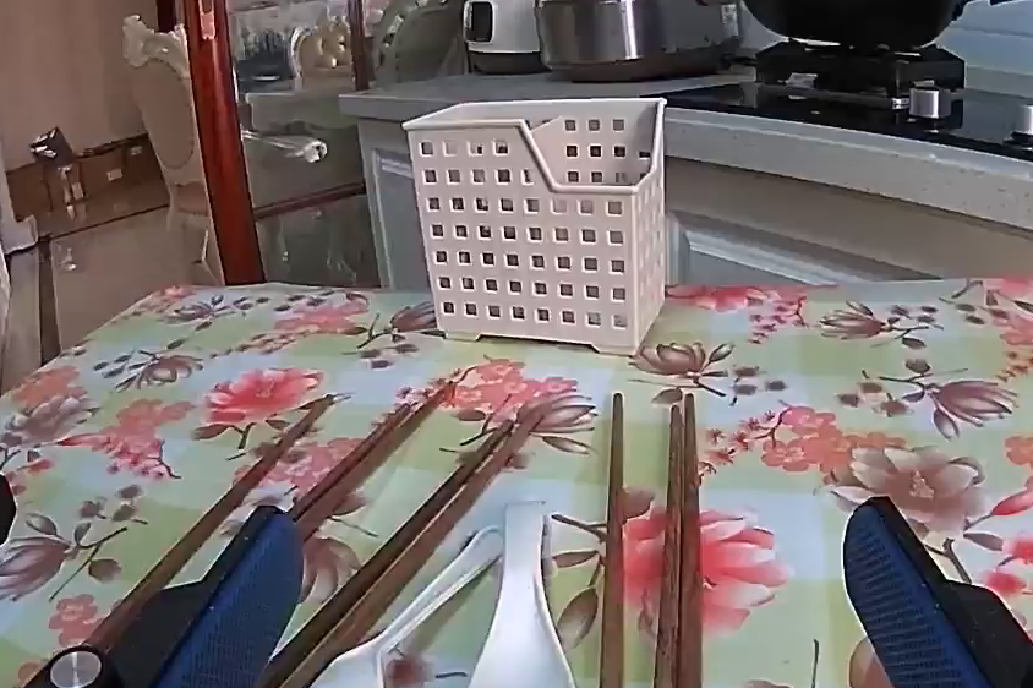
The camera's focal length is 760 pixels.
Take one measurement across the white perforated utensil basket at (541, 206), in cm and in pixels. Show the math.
Actual size ≈ 16.1 cm
Opposite edges: (535, 102), (538, 340)
Size in the image = sqrt((538 - 535)^2 + (340 - 102)^2) = 238 px
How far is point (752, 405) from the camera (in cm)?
39.9
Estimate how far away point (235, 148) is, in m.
1.38
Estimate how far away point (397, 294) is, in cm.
58.5
